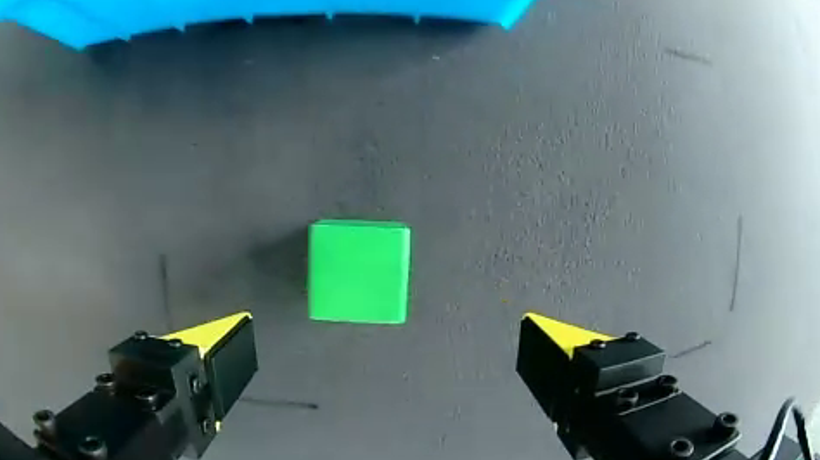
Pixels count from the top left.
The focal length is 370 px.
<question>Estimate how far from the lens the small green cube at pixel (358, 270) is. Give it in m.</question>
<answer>Around 0.106 metres.</answer>
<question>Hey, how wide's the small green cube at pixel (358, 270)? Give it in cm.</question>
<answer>About 2.9 centimetres.</answer>
